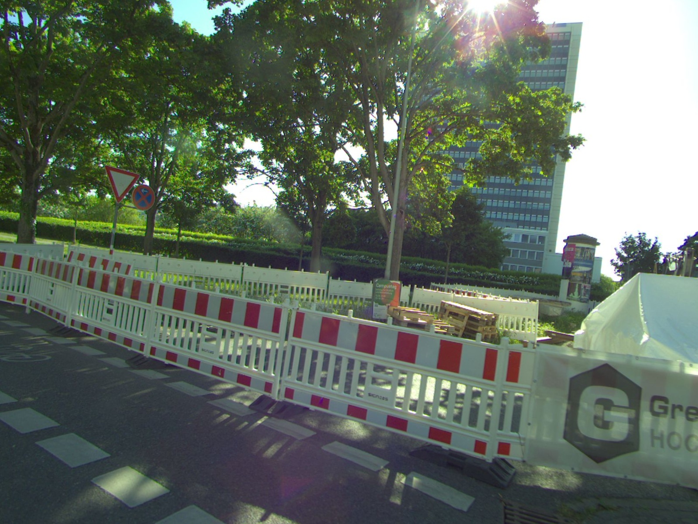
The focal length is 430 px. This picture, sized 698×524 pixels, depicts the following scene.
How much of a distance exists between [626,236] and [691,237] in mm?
7113

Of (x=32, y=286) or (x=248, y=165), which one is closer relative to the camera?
(x=32, y=286)

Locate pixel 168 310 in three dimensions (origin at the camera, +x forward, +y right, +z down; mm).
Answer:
(5346, -2186, 566)

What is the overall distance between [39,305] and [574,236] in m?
20.7

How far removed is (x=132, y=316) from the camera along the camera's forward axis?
30.6 feet

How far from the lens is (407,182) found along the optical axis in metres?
13.4

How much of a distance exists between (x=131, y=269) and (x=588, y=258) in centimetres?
1916

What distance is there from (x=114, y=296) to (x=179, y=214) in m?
23.8

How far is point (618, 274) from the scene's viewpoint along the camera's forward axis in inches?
1607

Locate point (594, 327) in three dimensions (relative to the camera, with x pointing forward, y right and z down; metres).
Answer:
(11.27, 6.64, 1.70)

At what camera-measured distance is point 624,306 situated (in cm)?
1113

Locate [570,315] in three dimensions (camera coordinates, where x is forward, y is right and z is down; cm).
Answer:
(1769, 939, 220)

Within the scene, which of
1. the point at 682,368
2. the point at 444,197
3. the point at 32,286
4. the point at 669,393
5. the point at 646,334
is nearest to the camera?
the point at 669,393

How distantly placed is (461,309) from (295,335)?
4310 millimetres

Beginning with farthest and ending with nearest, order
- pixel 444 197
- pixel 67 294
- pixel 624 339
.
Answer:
pixel 444 197, pixel 624 339, pixel 67 294

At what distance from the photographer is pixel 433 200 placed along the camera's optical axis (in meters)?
18.7

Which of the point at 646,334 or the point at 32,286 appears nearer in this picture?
the point at 32,286

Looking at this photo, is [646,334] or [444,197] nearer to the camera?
[646,334]

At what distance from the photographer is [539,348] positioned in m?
11.8

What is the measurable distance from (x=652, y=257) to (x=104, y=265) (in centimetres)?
4320

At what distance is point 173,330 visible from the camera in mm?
8395

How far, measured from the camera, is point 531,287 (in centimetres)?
2861

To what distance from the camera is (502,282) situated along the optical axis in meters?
34.2
